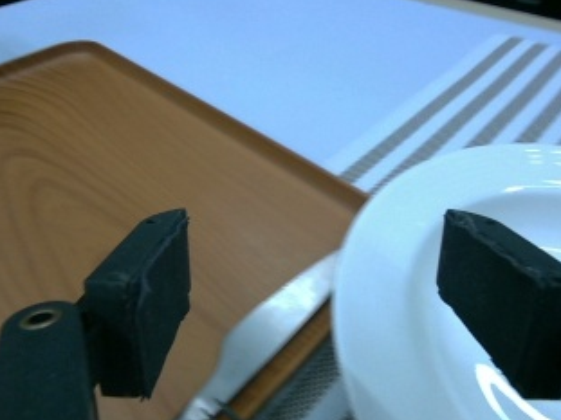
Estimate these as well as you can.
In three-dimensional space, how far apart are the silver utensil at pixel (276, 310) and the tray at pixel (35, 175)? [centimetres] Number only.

19.2

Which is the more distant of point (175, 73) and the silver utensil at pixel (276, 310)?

point (175, 73)

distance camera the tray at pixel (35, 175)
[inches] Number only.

10.1

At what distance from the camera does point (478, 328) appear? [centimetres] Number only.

8.4

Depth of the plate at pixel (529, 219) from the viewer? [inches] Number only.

7.7

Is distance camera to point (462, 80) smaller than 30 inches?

yes

